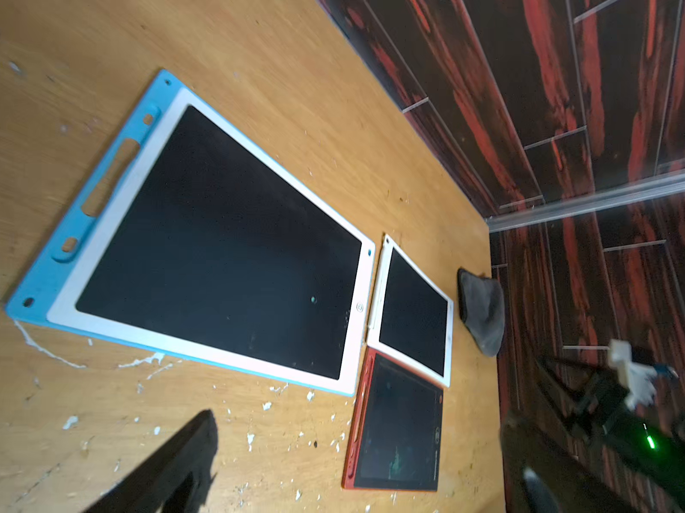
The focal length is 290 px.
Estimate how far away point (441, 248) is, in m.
0.617
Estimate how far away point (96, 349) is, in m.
0.178
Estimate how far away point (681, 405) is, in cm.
57.6
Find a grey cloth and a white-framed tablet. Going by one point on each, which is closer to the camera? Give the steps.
Grey cloth: pixel (478, 291), depth ≈ 68.6 cm
White-framed tablet: pixel (215, 239), depth ≈ 24.3 cm
Depths: 24.3 < 68.6
Closer: white-framed tablet
